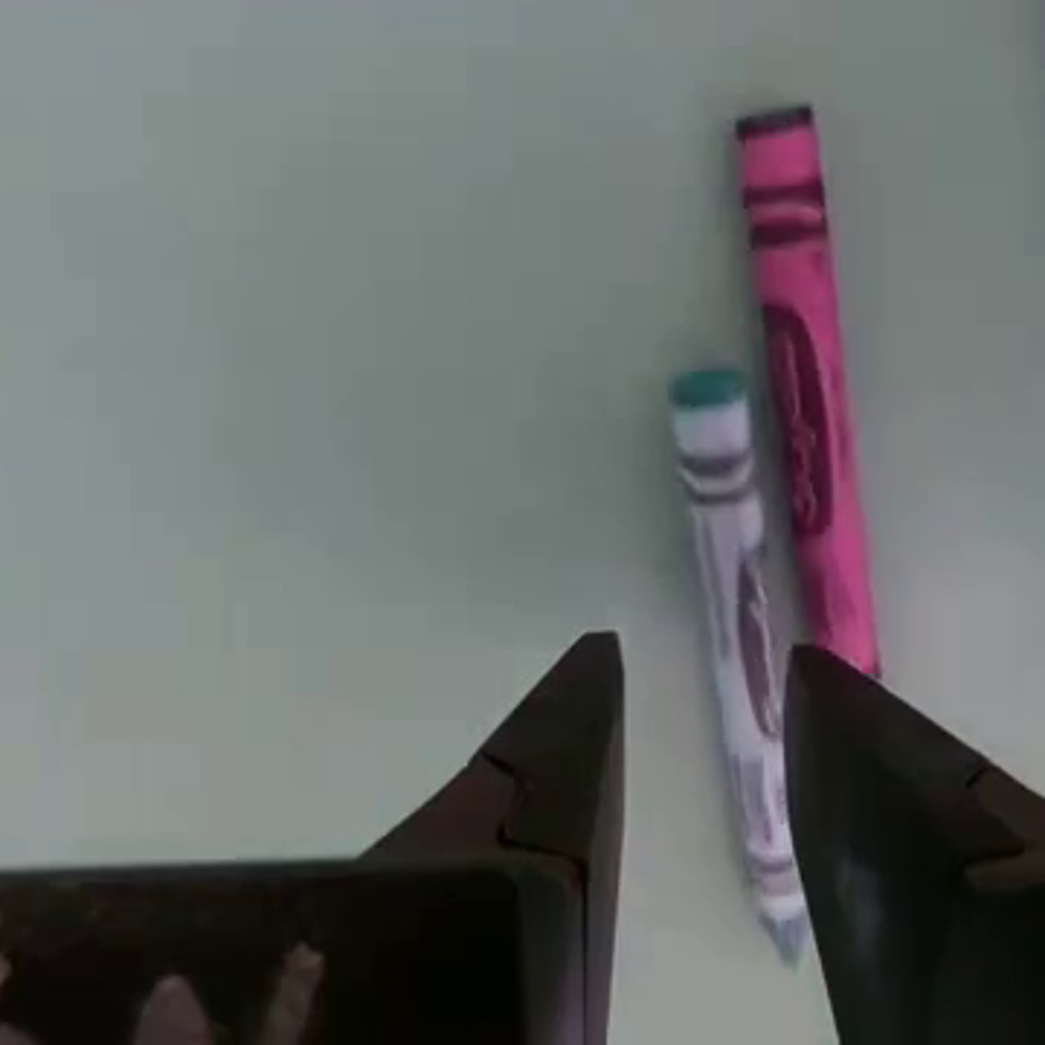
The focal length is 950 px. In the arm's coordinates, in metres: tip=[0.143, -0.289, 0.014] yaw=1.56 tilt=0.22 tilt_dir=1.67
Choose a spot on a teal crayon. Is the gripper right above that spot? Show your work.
Teal crayon: at (735, 660)
Spot straight below the gripper: (656, 603)
Error right in the picture ≈ 0.010 m
Error up in the picture ≈ -0.007 m
Picture right, in the arm's axes = (cos(yaw), sin(yaw)) = (cos(1.56), sin(1.56)) = (0.011, 1.000)
Picture up, in the arm's axes = (-sin(yaw), cos(yaw)) = (-1.000, 0.011)
Move = error right · picture right + error up · picture up = 0.010 · (0.011, 1.000) + (-0.007) · (-1.000, 0.011) = (0.007, 0.010) m
New position = tip + move = (0.143, -0.289) + (0.007, 0.010) = (0.150, -0.279) m
Length of the move = √(0.007² + 0.010²) = 0.012 m
Lined up (within 0.02 m)? 0.012 < 0.02, so yes
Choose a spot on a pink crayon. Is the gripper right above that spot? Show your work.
Pink crayon: at (799, 378)
Spot straight below the gripper: (656, 603)
Error right in the picture ≈ 0.016 m
Error up in the picture ≈ 0.032 m
Picture right, in the arm's axes = (cos(yaw), sin(yaw)) = (cos(1.56), sin(1.56)) = (0.011, 1.000)
Picture up, in the arm's axes = (-sin(yaw), cos(yaw)) = (-1.000, 0.011)
Move = error right · picture right + error up · picture up = 0.016 · (0.011, 1.000) + 0.032 · (-1.000, 0.011) = (-0.032, 0.016) m
New position = tip + move = (0.143, -0.289) + (-0.032, 0.016) = (0.111, -0.273) m
Length of the move = √((-0.032)² + 0.016²) = 0.036 m
Lined up (within 0.02 m)? 0.036 ≥ 0.02, so no
